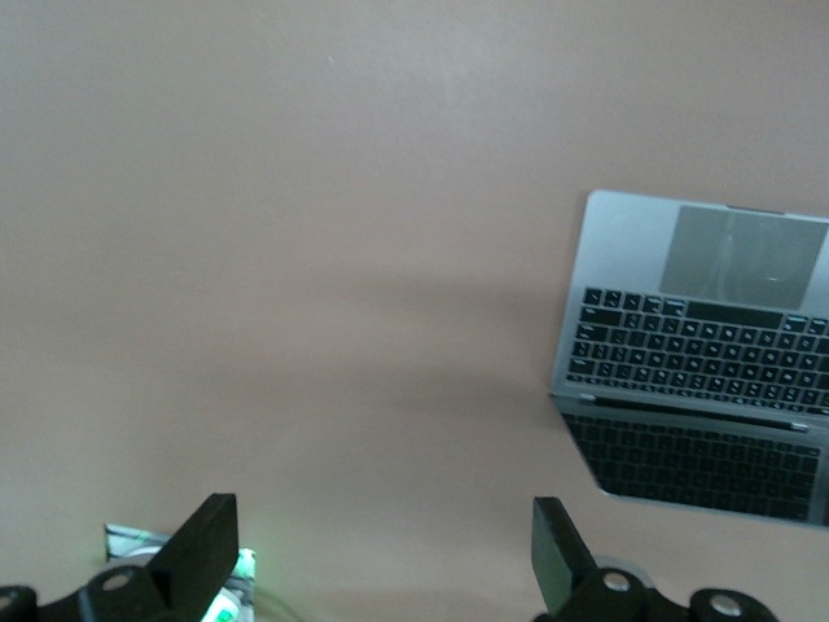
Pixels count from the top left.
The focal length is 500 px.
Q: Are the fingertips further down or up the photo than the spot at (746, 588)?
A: Up.
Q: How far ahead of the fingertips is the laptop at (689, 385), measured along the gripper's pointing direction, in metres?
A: 0.343 m.
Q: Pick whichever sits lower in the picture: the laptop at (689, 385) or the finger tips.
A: The finger tips.
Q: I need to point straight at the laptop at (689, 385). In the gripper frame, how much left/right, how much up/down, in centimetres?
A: Right 28.7 cm / down 3.8 cm.
